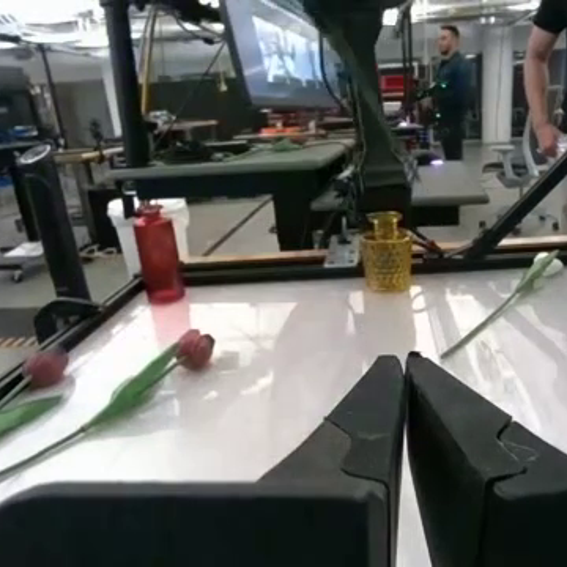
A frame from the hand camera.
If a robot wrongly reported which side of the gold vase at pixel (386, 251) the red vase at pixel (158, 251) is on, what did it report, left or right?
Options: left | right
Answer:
right
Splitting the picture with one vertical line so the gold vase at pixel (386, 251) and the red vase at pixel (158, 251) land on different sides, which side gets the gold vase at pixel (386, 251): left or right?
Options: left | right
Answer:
right
